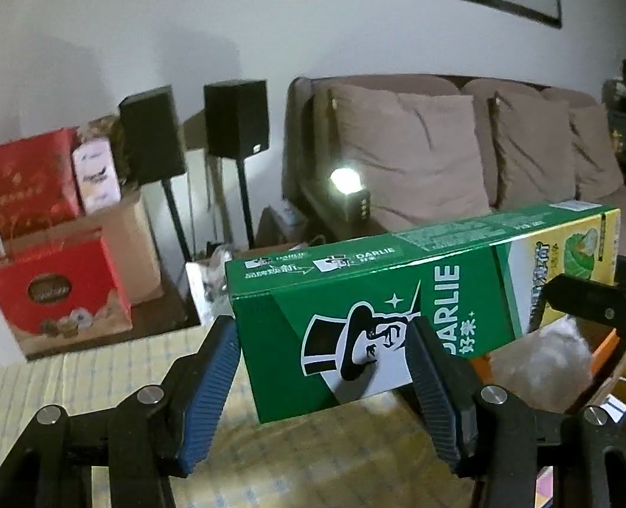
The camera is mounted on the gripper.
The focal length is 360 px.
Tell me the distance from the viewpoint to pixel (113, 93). 951 millimeters
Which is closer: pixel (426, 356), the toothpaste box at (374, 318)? pixel (426, 356)
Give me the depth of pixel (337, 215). 890 millimeters
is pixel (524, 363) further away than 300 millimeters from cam no
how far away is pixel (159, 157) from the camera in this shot 826 millimeters
